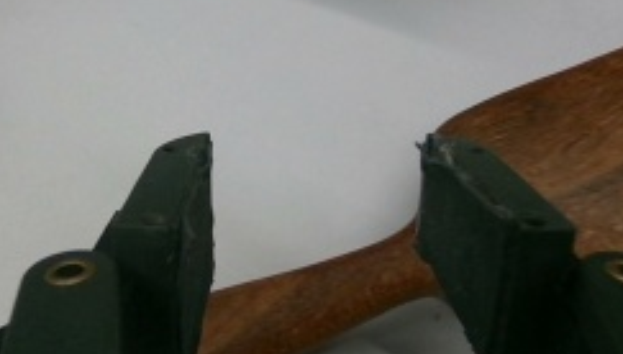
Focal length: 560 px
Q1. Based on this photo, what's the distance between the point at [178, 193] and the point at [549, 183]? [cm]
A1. 10.4

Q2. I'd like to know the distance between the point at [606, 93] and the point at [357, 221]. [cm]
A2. 8.2

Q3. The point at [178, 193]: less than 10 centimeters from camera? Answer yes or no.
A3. yes

